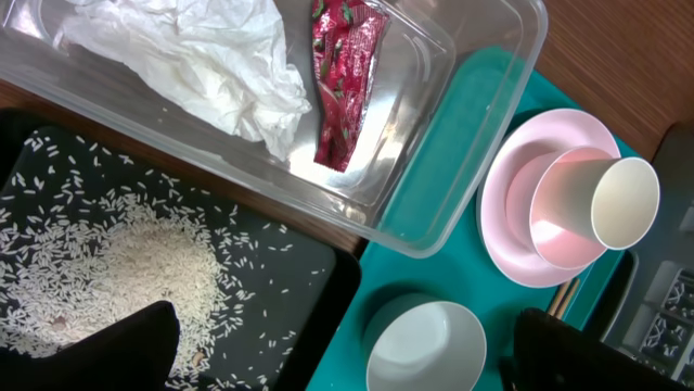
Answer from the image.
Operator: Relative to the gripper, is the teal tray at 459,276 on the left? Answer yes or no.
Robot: no
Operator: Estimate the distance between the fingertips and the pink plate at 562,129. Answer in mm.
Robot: The pink plate at 562,129 is 363 mm away.
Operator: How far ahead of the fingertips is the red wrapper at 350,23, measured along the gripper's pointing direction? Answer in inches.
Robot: 8.5 in or so.
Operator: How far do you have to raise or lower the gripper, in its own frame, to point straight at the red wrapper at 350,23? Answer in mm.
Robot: The gripper should go 73 mm up.
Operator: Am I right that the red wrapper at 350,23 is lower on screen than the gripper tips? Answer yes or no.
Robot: No.
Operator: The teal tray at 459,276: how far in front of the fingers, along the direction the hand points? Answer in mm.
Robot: About 221 mm along the axis.
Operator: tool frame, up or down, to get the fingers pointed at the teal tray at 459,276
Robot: The gripper should go down.
